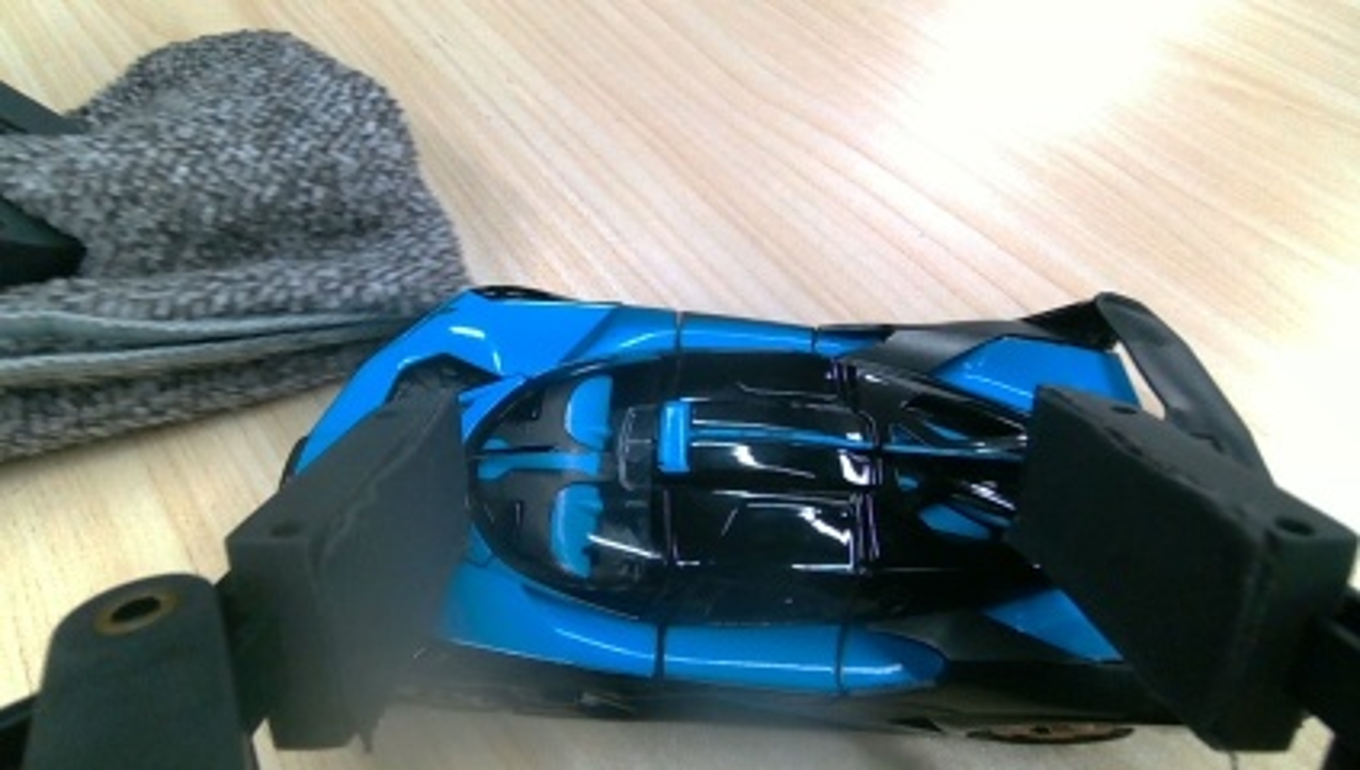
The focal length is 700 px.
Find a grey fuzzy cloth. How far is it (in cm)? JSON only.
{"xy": [242, 200], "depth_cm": 12.0}
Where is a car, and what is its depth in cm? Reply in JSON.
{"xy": [748, 479], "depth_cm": 9.7}
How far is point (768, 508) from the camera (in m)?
0.096
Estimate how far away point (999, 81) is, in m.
0.214
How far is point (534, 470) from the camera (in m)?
0.106
